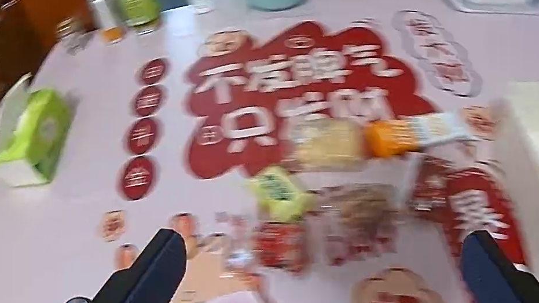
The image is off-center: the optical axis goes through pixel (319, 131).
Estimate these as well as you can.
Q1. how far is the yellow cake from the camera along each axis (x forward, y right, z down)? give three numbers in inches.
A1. (15.1, 0.3, 0.3)

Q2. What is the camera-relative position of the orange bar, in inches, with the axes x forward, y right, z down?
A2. (15.7, 4.1, 0.0)

